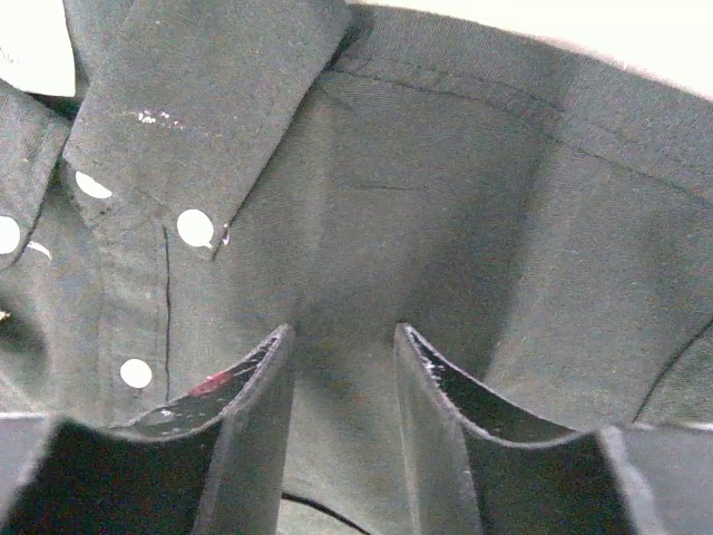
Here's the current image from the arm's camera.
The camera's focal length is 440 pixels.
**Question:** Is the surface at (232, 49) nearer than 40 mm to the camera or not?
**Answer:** No

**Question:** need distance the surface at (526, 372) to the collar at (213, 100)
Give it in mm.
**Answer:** 120 mm

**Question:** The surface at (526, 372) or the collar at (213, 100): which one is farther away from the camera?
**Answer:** The surface at (526, 372)

